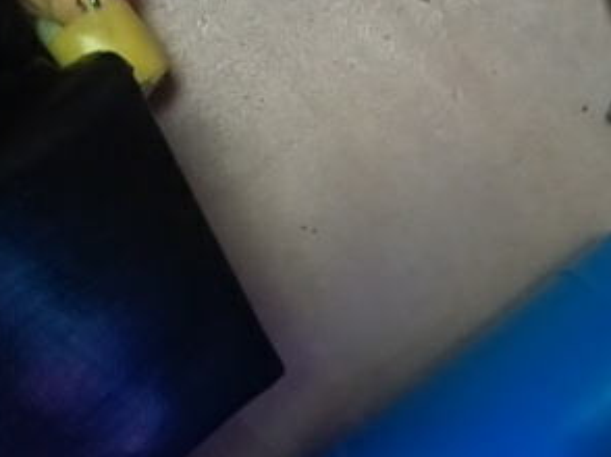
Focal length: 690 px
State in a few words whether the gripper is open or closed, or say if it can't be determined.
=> can't tell from this view
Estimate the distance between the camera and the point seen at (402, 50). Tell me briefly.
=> Estimated at 10.5 cm.
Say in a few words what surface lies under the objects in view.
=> a beige, speckled surface
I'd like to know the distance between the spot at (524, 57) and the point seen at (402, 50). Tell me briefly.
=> Straight line: 1.9 cm.
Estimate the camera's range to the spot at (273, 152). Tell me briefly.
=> Roughly 10.7 cm from the viewpoint.
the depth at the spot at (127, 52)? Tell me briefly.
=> Roughly 9.4 cm from the viewpoint.
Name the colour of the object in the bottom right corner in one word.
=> blue
